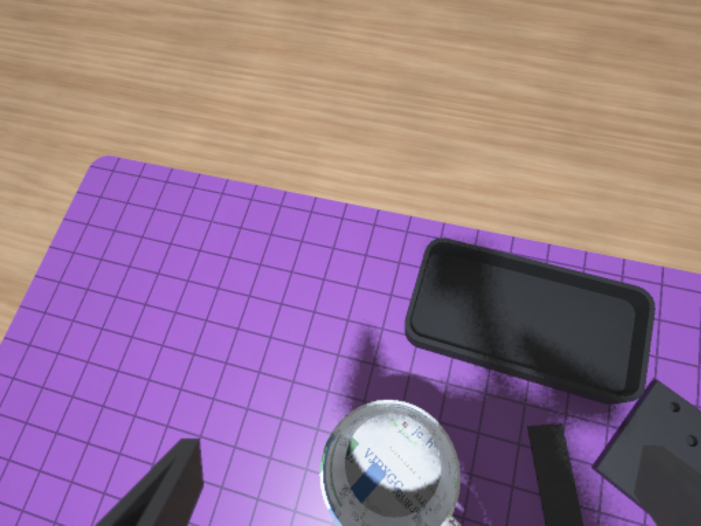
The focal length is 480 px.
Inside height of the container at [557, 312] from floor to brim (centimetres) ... 2.2 centimeters
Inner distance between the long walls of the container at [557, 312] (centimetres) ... 7.3 centimeters
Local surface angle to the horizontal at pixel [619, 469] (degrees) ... 0 deg
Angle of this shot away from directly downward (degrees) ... 21 deg
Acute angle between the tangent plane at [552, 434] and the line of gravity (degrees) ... 90 deg
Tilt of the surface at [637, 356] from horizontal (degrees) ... 89 deg
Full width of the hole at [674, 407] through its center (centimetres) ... 0.7 centimeters
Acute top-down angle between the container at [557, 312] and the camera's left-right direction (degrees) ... 18 deg
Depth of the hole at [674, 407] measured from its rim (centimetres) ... 0.7 centimeters
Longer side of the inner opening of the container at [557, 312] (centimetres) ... 15.1 centimeters
